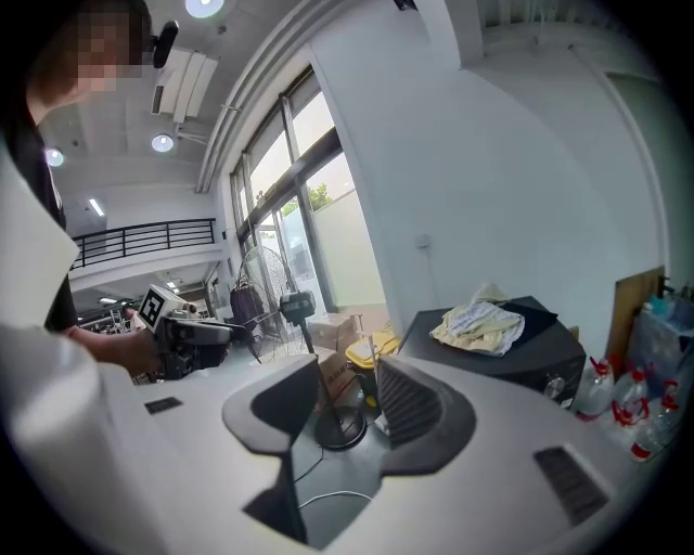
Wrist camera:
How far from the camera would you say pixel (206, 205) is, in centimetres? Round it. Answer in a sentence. Pixel (206, 205) sits 388 centimetres from the camera.
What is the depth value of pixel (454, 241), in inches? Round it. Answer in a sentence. From the viewpoint of this photo, pixel (454, 241) is 36 inches away.
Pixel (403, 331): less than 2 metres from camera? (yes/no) yes
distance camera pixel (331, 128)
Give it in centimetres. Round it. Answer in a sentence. Pixel (331, 128) sits 148 centimetres from the camera.
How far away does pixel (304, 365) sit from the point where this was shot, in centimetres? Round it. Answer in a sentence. Seen from the camera, pixel (304, 365) lies at a depth of 8 centimetres.
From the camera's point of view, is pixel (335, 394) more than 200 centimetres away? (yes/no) no
